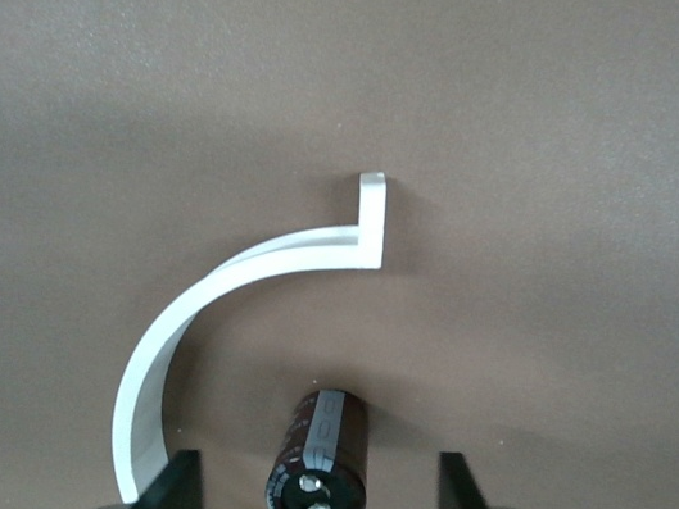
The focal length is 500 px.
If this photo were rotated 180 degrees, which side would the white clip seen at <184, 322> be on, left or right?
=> Right.
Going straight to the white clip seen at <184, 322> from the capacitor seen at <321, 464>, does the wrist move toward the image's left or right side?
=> Left.
